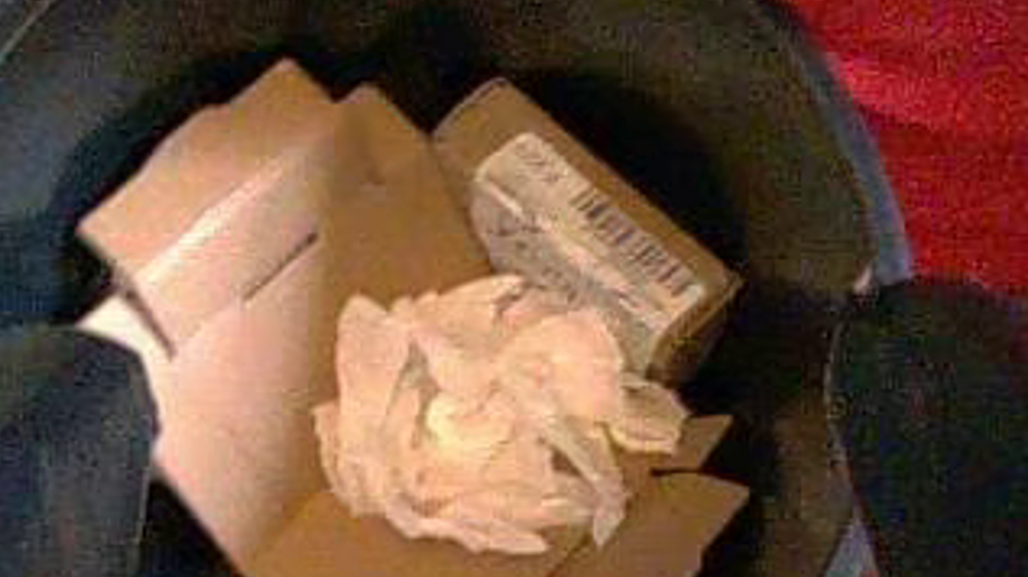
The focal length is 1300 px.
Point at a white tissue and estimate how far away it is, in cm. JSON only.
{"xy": [484, 403], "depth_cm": 51.5}
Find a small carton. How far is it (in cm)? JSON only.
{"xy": [299, 199], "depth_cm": 49.5}
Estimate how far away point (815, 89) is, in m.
0.37
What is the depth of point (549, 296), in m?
0.52
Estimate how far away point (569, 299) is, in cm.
51.7
